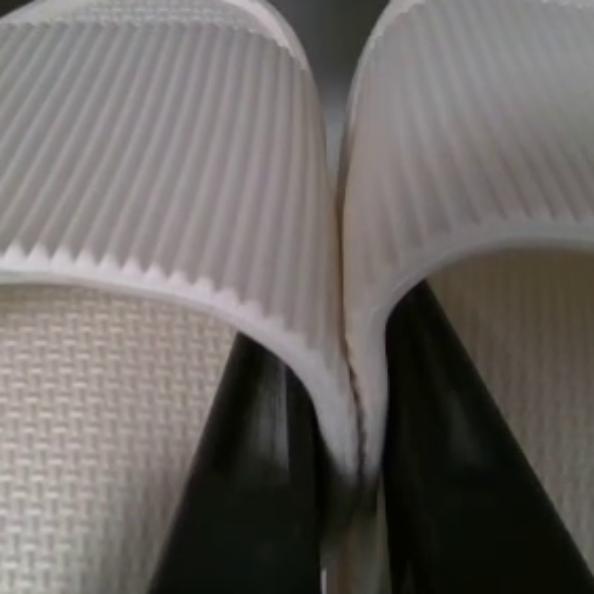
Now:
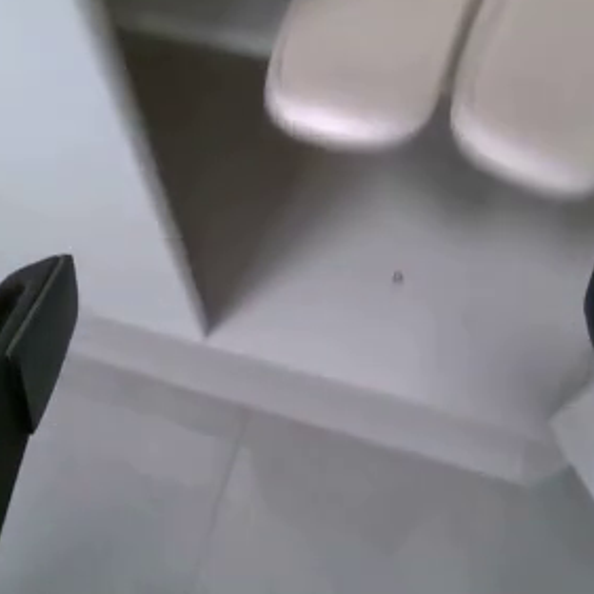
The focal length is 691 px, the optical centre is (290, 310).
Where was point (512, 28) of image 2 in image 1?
out of view
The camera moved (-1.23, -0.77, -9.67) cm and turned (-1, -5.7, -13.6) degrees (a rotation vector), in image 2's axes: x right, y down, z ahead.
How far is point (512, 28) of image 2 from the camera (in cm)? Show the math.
Same point in image 1: out of view, so can't triangulate
Estimated depth ~ 28.6 cm
